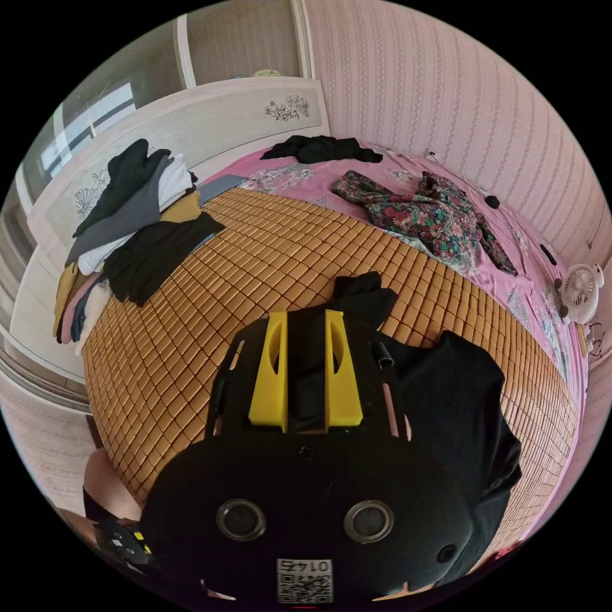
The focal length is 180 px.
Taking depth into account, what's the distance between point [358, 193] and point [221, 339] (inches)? 20.3
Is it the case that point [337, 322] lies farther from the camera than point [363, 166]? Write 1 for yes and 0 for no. 0
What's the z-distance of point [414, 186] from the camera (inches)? 20.4
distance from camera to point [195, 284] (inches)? 13.1
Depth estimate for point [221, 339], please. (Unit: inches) 10.6
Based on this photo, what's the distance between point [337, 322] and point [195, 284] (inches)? 13.7
